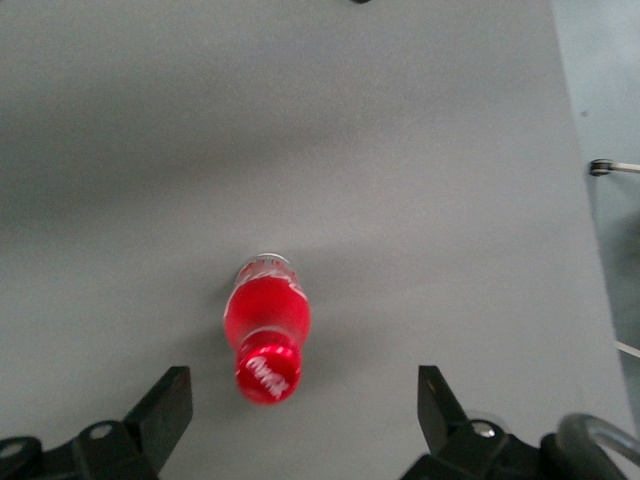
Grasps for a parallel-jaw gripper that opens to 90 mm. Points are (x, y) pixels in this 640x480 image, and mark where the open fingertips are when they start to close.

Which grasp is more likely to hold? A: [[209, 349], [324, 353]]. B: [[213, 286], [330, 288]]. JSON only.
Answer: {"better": "A", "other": "misses"}

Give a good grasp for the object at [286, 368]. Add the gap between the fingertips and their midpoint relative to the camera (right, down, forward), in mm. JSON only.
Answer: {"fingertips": [[216, 353], [319, 344]], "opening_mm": 51, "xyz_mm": [-27, 54, 191]}

